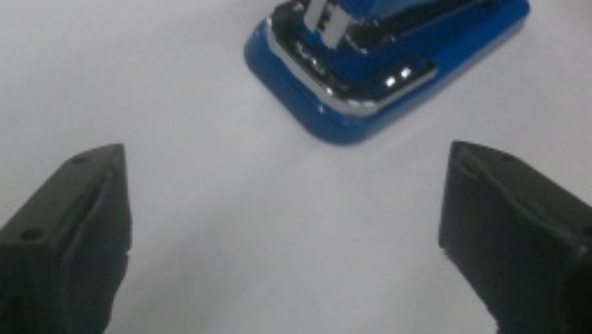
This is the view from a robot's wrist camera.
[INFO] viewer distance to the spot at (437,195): 18 centimetres.
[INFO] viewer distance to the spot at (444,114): 20 centimetres.
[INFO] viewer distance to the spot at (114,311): 13 centimetres.
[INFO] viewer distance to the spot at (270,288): 14 centimetres.
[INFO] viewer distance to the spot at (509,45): 24 centimetres.
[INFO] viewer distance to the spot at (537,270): 8 centimetres.
